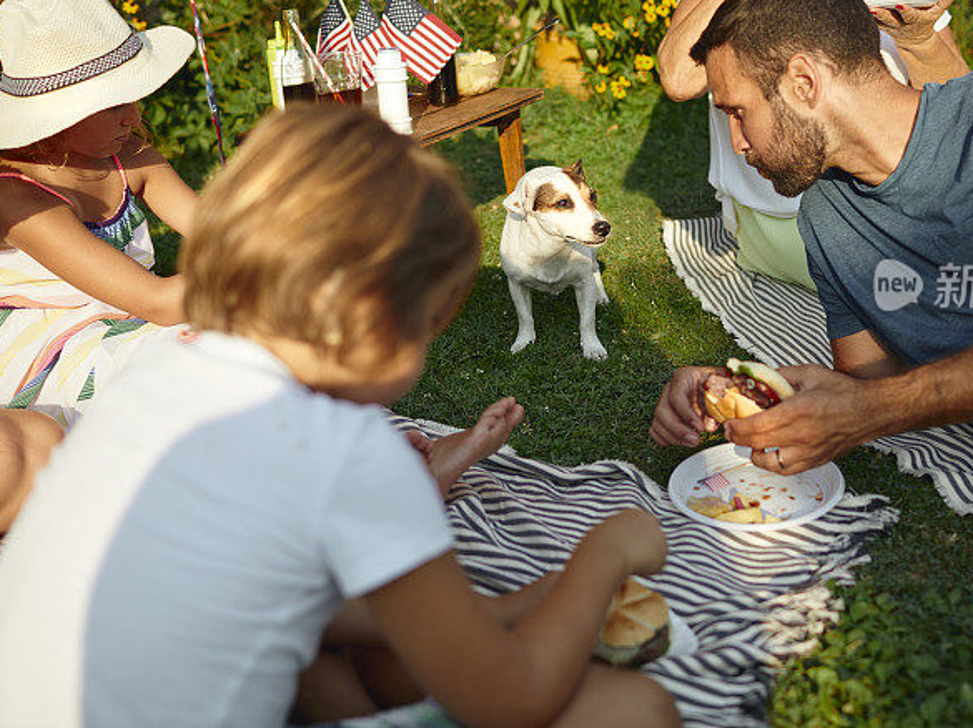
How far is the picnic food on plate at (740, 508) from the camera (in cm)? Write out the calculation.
Edges: (687, 507), (782, 518)
True size ≈ 30.6 cm
Size in pixels = √((782 - 687)² + (518 - 507)²) = 96 px
Focal length ≈ 960 px
Depth = focal length · true size / size in pixels = 960 · 30.6 / 96 = 306.0 cm
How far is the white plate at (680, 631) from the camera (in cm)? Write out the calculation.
Edges: (673, 610), (673, 657)
True size ≈ 11.7 cm
Size in pixels = 657 - 610 = 47 px
Depth = focal length · true size / size in pixels = 960 · 11.7 / 47 = 239.0 cm
